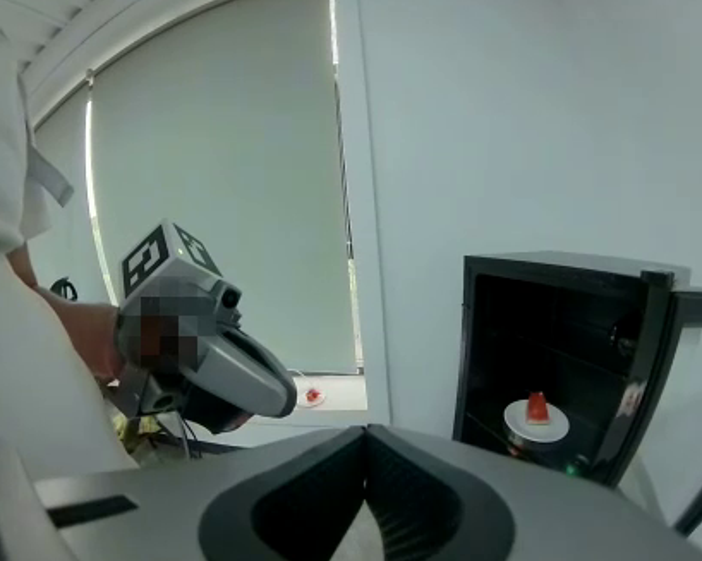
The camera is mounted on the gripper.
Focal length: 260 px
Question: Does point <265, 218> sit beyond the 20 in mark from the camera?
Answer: yep

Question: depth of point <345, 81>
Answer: 33.1 in

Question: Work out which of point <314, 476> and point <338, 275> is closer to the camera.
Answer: point <314, 476>

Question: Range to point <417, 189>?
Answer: 33.9 in

